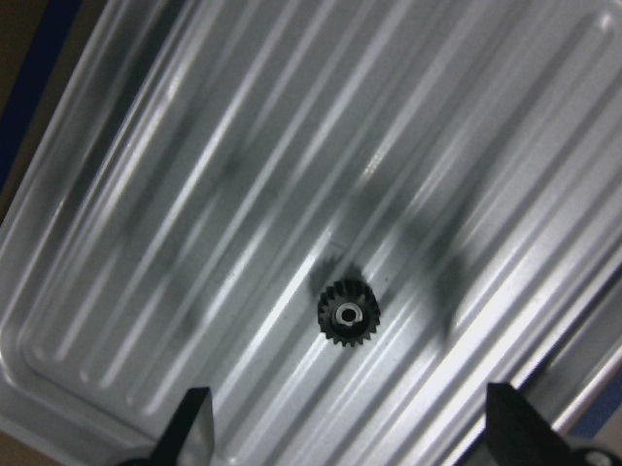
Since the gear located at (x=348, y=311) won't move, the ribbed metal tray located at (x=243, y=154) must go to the right in the image to meet it.
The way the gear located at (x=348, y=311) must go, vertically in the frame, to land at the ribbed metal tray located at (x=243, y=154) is up.
